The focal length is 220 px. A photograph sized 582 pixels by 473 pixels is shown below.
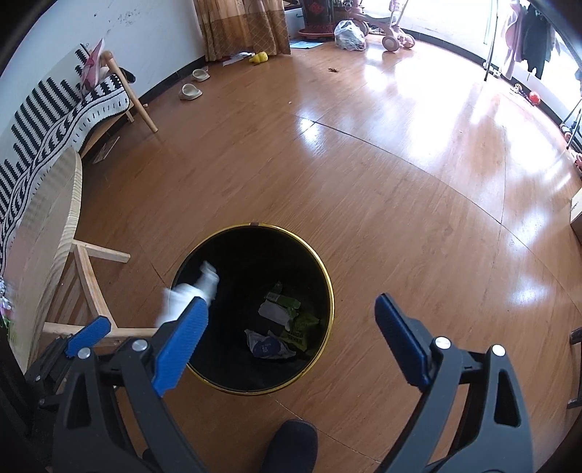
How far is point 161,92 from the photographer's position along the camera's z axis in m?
1.429

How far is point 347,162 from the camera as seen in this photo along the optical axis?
27.89 inches

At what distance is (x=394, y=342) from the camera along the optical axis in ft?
0.278

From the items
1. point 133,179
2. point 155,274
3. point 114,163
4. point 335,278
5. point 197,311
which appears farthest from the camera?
point 114,163

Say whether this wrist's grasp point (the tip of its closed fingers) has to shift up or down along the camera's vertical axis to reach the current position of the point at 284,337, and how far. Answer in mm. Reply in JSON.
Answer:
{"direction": "down", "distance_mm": 182}

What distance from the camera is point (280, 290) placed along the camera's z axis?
0.493 meters

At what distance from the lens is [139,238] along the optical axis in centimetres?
70.4

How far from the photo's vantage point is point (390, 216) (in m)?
0.601

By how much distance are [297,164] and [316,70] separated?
2.856 ft

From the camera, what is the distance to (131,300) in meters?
0.596

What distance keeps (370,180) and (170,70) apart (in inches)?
79.38

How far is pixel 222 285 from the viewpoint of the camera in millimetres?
429

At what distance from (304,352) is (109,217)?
1032 millimetres

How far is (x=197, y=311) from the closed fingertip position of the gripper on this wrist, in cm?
5.6

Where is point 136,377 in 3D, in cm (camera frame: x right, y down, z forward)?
(-5.2, 4.6, 5.0)

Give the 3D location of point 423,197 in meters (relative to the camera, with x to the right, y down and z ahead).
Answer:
(0.417, -0.132, 0.611)

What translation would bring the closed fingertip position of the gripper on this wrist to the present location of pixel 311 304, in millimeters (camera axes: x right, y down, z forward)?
(39, 103, 335)

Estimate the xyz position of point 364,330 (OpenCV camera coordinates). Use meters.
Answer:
(0.172, 0.219, 0.483)

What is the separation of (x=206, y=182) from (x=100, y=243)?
0.606 meters

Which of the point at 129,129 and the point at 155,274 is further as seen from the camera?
the point at 129,129

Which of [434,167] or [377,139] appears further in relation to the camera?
[377,139]

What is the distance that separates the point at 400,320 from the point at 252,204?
0.641 m

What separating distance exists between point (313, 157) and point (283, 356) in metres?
0.622

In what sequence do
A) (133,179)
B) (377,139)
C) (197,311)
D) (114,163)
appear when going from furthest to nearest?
(114,163)
(133,179)
(377,139)
(197,311)

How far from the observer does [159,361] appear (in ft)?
0.207

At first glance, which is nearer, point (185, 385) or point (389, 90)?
point (185, 385)

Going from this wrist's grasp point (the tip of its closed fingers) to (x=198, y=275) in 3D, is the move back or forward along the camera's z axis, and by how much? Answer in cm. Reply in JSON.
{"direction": "forward", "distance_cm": 22.6}
